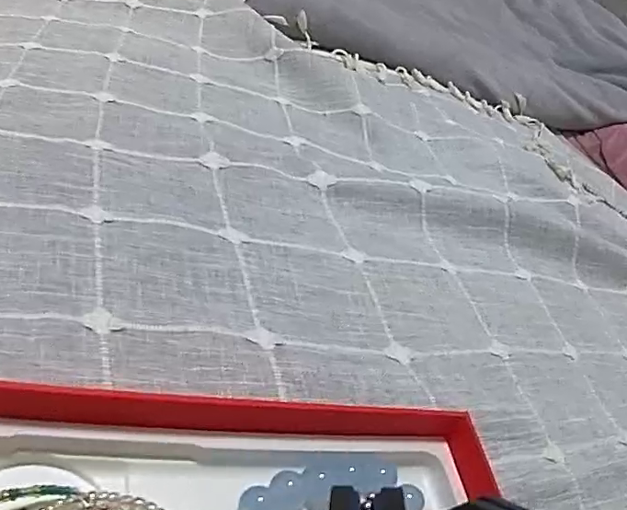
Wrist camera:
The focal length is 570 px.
[request] Depth check: which is nearer the camera, the blanket located at <205, 199> or the point at <395, 188>?
[reply] The blanket located at <205, 199>.
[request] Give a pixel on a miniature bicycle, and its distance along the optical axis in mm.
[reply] Not in the image.
